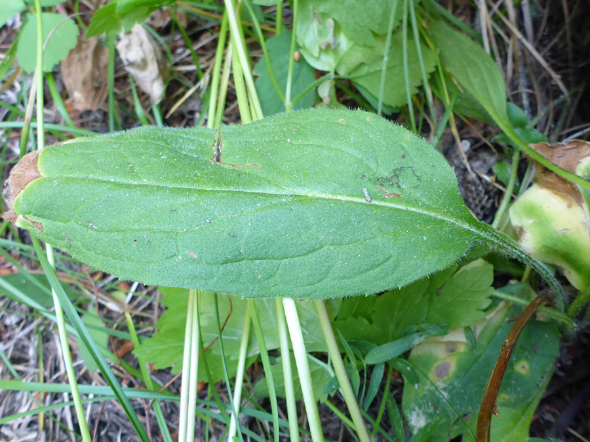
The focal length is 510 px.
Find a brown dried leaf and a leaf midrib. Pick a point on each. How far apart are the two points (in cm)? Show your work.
Brown dried leaf: at (86, 74), depth ≈ 15.5 cm
Leaf midrib: at (300, 195), depth ≈ 9.8 cm
Offset in the image plane ≈ 7.6 cm
Depth offset = 15.5 - 9.8 = 5.7 cm
Total distance = √(offset in the image plane² + depth offset²) = √(7.6² + 5.7²) = 9.5 cm
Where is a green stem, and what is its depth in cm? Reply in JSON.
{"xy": [216, 74], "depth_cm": 13.8}
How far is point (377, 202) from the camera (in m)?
0.100
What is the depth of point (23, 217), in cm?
9.5
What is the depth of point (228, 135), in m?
0.105
